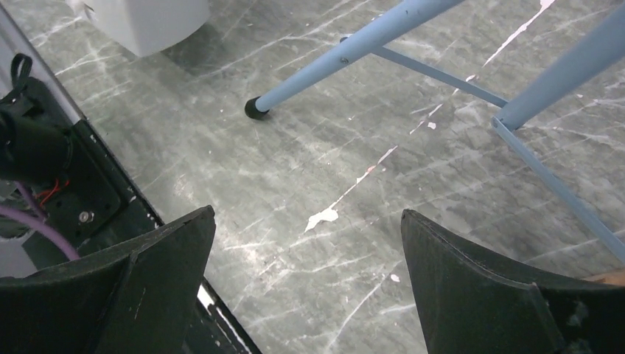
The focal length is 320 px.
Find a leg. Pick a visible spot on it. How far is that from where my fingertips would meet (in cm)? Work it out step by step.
Where the fingertips would meet: pixel (305, 216), depth ~ 14.9 cm
Leg: pixel (598, 51), depth ~ 14.8 cm
Forward = object depth - fingertip depth = 14.8 - 14.9 = -0.1 cm
Right of the fingertips ~ 13.6 cm
Down from the fingertips ~ -7.6 cm
Distance = sqrt(forward**2 + right**2 + down**2) = sqrt((-0.1)**2 + 13.6**2 + (-7.6)**2) = 15.6 cm
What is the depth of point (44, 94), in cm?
35.6
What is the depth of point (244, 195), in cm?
31.2
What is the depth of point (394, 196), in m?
0.291
